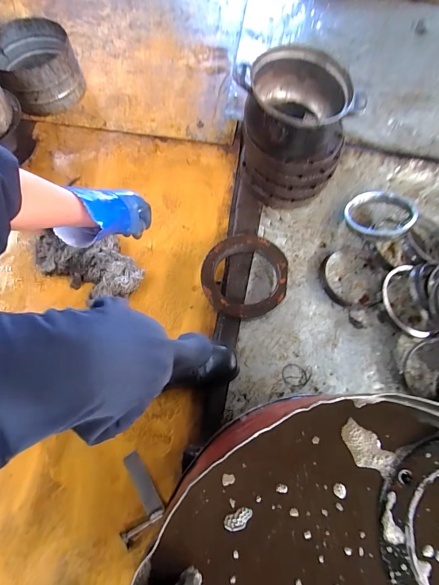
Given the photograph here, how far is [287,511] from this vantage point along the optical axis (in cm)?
35.8

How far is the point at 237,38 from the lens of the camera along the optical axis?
1137 mm

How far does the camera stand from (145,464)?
679 millimetres

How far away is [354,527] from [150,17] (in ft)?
5.417

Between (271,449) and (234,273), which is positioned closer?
(271,449)

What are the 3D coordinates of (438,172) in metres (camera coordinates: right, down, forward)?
(0.647, -0.355, 0.916)

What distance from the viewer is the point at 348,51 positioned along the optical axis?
1134 mm

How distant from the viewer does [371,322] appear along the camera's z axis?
0.796m

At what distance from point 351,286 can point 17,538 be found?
93.7cm

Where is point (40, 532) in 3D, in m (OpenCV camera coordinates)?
(-0.366, 0.491, 0.636)

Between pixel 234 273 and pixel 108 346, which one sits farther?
pixel 234 273

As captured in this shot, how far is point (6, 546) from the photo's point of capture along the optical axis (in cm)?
62.2

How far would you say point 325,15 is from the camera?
3.879 ft

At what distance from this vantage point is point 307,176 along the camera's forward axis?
2.542 ft

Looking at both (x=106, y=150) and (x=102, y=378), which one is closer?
(x=102, y=378)

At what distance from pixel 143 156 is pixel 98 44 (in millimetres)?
548

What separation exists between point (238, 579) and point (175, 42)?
146.5cm

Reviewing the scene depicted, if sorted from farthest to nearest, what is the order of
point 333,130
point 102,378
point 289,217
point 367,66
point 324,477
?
1. point 367,66
2. point 289,217
3. point 333,130
4. point 324,477
5. point 102,378

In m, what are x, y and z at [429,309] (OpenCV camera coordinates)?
(0.486, 0.039, 0.720)

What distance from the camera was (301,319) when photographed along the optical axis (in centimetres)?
77.4

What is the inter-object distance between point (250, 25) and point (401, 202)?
3.000ft

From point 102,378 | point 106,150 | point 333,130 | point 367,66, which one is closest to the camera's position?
point 102,378

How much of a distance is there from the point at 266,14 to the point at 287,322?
3.902 feet
